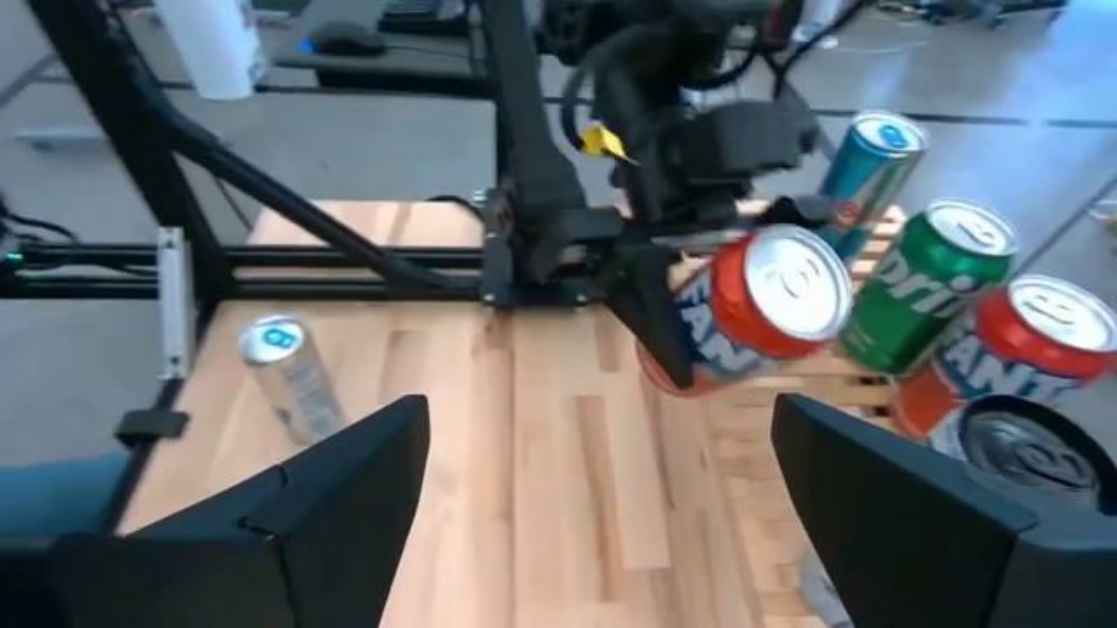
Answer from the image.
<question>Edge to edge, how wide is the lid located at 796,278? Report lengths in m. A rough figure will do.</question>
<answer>0.05 m</answer>
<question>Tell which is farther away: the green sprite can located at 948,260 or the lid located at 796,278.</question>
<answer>the green sprite can</answer>
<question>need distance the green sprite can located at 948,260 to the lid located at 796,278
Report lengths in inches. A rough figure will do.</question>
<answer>6 in</answer>
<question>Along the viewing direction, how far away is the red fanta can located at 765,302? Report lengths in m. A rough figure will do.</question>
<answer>0.25 m</answer>
